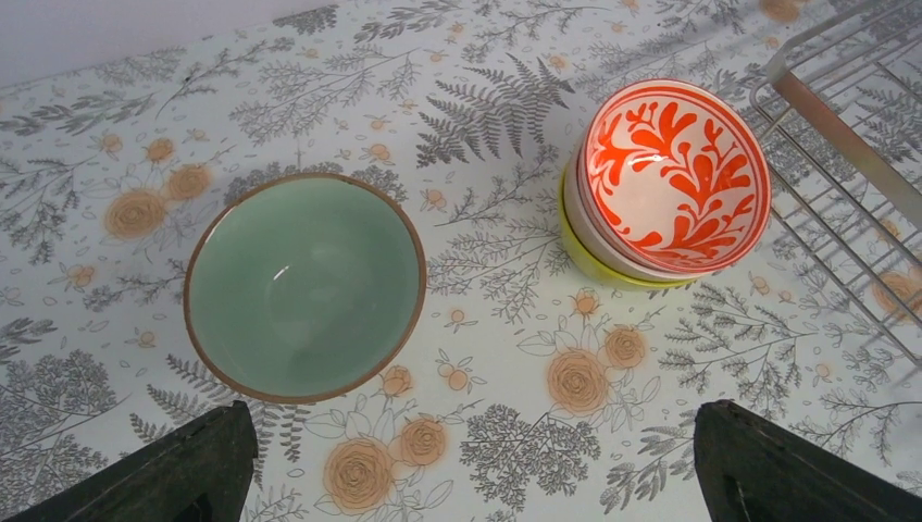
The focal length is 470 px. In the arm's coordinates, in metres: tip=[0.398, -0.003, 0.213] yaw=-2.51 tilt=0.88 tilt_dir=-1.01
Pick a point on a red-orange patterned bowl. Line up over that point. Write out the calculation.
Red-orange patterned bowl: at (676, 185)
Going straight down, the gripper lands at: (445, 463)
Gap right in the image ≈ 0.149 m
Gap up in the image ≈ 0.165 m
Image right, in the arm's axes = (cos(yaw), sin(yaw)) = (cos(-2.51), sin(-2.51)) = (-0.807, -0.590)
Image up, in the arm's axes = (-sin(yaw), cos(yaw)) = (0.590, -0.807)
Move = gap right * image right + gap up * image up = 0.149 * (-0.807, -0.590) + 0.165 * (0.590, -0.807) = (-0.023, -0.221) m
New position = tip + move = (0.398, -0.003) + (-0.023, -0.221) = (0.375, -0.224) m
Distance to move = sqrt((-0.023)^2 + (-0.221)^2) = 0.222 m
Already lined up (within 0.02 m)? 0.222 >= 0.02, so no
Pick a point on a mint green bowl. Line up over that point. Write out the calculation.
Mint green bowl: at (306, 288)
Going straight down, the gripper lands at: (445, 463)
Gap right in the image ≈ -0.083 m
Gap up in the image ≈ 0.092 m
Image right, in the arm's axes = (cos(yaw), sin(yaw)) = (cos(-2.51), sin(-2.51)) = (-0.807, -0.590)
Image up, in the arm's axes = (-sin(yaw), cos(yaw)) = (0.590, -0.807)
Move = gap right * image right + gap up * image up = -0.083 * (-0.807, -0.590) + 0.092 * (0.590, -0.807) = (0.121, -0.025) m
New position = tip + move = (0.398, -0.003) + (0.121, -0.025) = (0.519, -0.028) m
Distance to move = sqrt(0.121^2 + (-0.025)^2) = 0.124 m
Already lined up (within 0.02 m)? 0.124 >= 0.02, so no
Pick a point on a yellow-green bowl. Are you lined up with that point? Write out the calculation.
Yellow-green bowl: at (587, 263)
Going straight down, the gripper lands at: (445, 463)
Gap right in the image ≈ 0.087 m
Gap up in the image ≈ 0.114 m
Image right, in the arm's axes = (cos(yaw), sin(yaw)) = (cos(-2.51), sin(-2.51)) = (-0.807, -0.590)
Image up, in the arm's axes = (-sin(yaw), cos(yaw)) = (0.590, -0.807)
Move = gap right * image right + gap up * image up = 0.087 * (-0.807, -0.590) + 0.114 * (0.590, -0.807) = (-0.003, -0.143) m
New position = tip + move = (0.398, -0.003) + (-0.003, -0.143) = (0.395, -0.146) m
Distance to move = sqrt((-0.003)^2 + (-0.143)^2) = 0.143 m
Lined up (within 0.02 m)? 0.143 >= 0.02, so no
